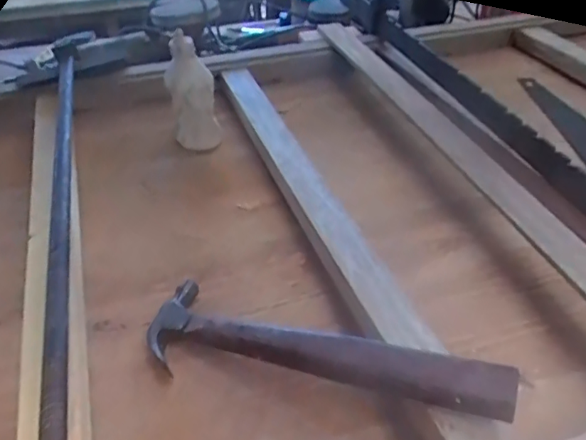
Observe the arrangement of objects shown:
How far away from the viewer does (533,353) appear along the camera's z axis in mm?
486

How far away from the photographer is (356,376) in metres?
0.407

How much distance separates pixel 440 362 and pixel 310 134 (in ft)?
2.129

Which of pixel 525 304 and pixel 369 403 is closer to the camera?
pixel 369 403

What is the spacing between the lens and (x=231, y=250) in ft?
2.010

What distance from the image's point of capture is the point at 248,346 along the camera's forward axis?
45.7cm

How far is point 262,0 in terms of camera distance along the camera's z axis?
239.4cm

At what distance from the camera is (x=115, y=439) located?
1.413 feet

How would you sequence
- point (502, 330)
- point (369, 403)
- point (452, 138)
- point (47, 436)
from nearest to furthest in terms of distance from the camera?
point (47, 436), point (369, 403), point (502, 330), point (452, 138)

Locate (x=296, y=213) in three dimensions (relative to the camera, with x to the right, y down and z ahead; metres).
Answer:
(0.004, -0.008, 0.628)

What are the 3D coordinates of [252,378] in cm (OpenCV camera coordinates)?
(-3.8, 14.6, 47.4)

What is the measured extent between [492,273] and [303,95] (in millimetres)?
550

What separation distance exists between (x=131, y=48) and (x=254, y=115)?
21.29 inches

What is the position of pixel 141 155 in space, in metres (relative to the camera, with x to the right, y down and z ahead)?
(-0.225, -0.096, 0.761)

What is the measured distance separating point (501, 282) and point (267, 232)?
0.276 m

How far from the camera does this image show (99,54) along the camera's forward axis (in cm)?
117.5

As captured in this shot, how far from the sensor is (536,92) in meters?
0.970

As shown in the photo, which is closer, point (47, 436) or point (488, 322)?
point (47, 436)

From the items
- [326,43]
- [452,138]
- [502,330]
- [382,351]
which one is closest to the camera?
[382,351]

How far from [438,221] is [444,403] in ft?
1.028

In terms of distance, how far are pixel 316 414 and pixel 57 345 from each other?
0.741 feet

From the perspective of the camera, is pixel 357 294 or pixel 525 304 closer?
pixel 357 294

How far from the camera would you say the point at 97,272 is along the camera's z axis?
0.598 meters
